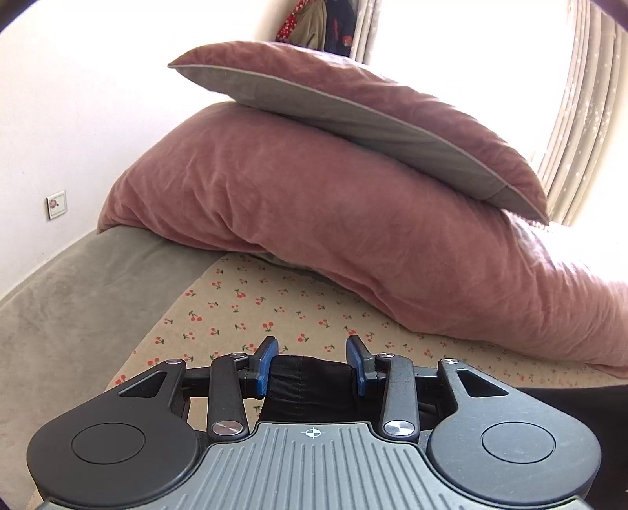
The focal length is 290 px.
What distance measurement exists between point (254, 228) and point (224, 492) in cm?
33.8

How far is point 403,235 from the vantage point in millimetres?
339

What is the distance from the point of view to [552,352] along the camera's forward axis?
36.6cm

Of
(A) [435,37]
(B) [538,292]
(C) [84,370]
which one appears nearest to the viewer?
(C) [84,370]

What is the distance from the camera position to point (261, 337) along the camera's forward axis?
33.3 centimetres

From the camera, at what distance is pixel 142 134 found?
0.963m

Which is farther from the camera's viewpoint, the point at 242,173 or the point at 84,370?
the point at 242,173

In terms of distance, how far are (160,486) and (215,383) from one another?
4.3cm

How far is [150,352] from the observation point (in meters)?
0.273

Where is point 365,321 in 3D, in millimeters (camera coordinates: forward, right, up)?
(394, 70, -68)

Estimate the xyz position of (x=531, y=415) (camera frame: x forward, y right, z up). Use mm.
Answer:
(54, 57, -38)

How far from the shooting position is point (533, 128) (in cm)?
151.1

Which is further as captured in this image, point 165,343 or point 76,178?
point 76,178

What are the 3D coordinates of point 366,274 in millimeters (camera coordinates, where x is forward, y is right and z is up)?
(371, 66, -4)

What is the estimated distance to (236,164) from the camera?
366 mm

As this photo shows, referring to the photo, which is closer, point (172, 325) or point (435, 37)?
point (172, 325)

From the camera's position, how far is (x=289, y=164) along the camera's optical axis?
362 mm

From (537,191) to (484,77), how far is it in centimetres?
191.6

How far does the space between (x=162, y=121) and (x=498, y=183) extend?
1.270 m

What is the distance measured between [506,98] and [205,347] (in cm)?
235.1

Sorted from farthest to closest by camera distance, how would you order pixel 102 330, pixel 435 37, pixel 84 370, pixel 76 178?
1. pixel 435 37
2. pixel 76 178
3. pixel 102 330
4. pixel 84 370

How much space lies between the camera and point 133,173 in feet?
1.325

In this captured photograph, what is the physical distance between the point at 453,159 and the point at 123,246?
19.70 inches
